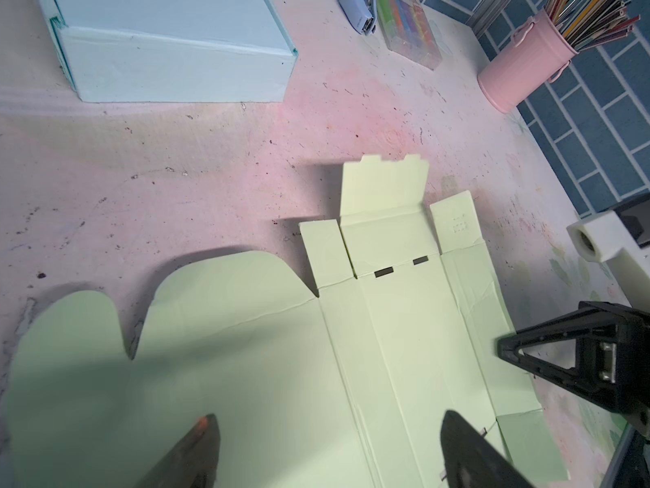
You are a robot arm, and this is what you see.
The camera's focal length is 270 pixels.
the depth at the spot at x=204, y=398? It's roughly 145 millimeters from the lens.
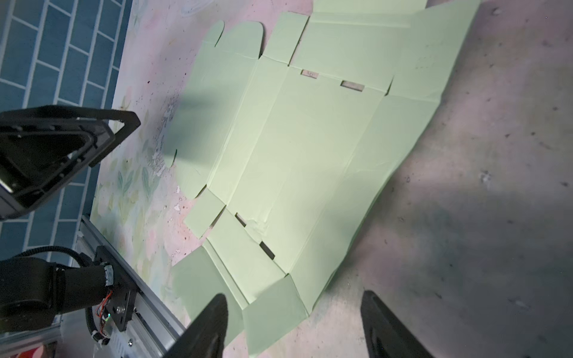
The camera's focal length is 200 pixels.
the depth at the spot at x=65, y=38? It's roughly 489 millimeters from the lens.
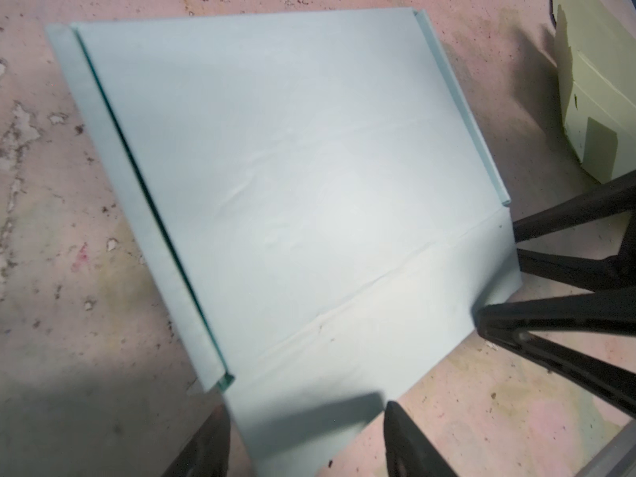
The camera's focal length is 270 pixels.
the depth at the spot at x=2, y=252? It's roughly 89 millimeters from the lens.
